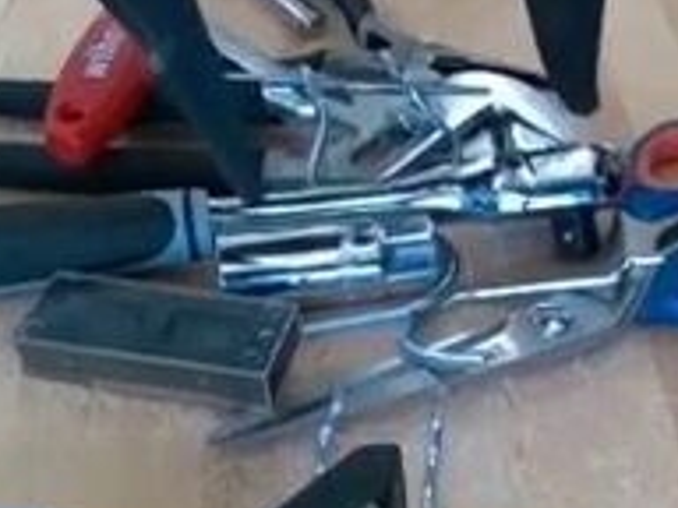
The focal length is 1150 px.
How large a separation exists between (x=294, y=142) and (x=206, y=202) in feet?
0.16

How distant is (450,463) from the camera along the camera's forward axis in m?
0.27

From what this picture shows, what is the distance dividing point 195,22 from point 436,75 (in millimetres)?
145

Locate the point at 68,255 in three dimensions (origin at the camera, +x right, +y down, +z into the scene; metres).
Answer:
(-0.068, 0.001, 0.305)

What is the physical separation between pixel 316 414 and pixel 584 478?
0.215 ft

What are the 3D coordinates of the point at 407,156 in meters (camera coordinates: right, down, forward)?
(0.021, -0.029, 0.340)

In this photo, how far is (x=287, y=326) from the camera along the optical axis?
0.28m

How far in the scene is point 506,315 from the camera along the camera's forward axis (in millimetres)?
300

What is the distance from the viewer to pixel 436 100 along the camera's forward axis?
13.90 inches

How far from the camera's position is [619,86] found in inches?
15.06

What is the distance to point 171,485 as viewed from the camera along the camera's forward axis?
0.867 feet

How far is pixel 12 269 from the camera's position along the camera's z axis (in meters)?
0.30

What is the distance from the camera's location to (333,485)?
0.307 feet

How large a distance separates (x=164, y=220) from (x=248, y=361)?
0.172ft

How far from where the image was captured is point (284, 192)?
0.32 meters

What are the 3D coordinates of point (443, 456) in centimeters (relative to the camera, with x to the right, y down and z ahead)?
(2.5, 4.8, 26.9)

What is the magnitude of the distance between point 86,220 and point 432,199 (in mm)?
91
